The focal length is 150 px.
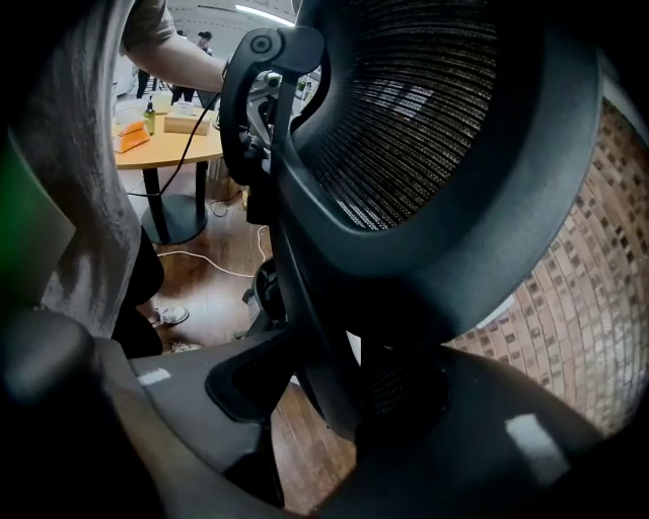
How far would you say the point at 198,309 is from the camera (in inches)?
29.30

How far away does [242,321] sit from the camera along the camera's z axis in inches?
33.74

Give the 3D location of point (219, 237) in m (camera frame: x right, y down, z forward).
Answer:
(-0.849, -0.157, 1.067)

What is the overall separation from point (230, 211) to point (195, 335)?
3.489 feet

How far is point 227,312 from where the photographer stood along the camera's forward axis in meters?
0.836

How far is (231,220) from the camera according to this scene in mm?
1209

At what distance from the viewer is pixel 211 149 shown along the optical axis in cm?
49.5

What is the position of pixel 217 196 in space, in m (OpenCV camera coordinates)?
(-1.068, -0.603, 1.257)

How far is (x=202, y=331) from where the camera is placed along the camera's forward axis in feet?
2.282

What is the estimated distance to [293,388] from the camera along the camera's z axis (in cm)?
71.5

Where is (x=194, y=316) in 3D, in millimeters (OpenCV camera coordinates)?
(-789, 355, 711)

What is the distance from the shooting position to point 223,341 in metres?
0.737

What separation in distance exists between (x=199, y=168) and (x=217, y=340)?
1143 mm

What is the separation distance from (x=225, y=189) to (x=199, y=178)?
53.7cm

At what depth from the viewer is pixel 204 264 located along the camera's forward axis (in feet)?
2.962
